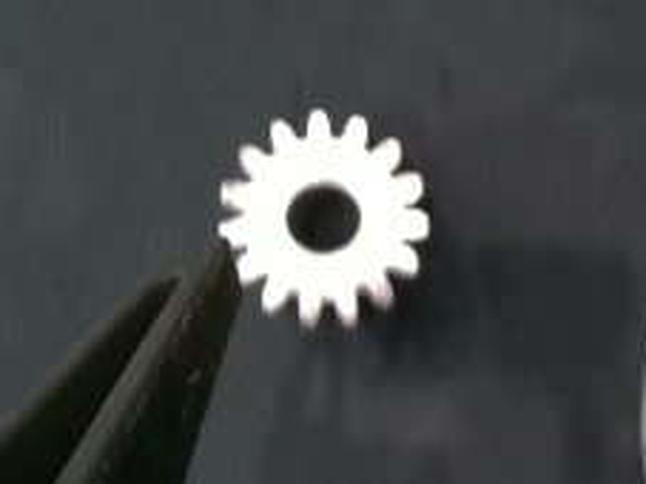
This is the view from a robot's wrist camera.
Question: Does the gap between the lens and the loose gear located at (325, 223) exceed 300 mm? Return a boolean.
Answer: false

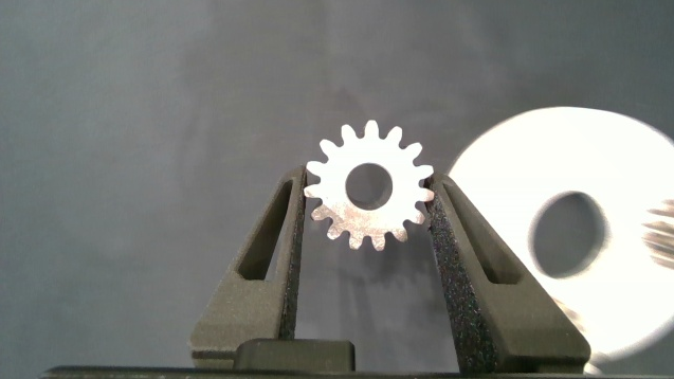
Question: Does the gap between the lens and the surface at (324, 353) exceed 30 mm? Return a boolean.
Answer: true

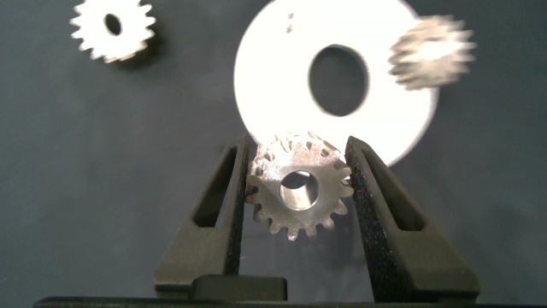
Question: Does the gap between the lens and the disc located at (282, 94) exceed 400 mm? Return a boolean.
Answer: false

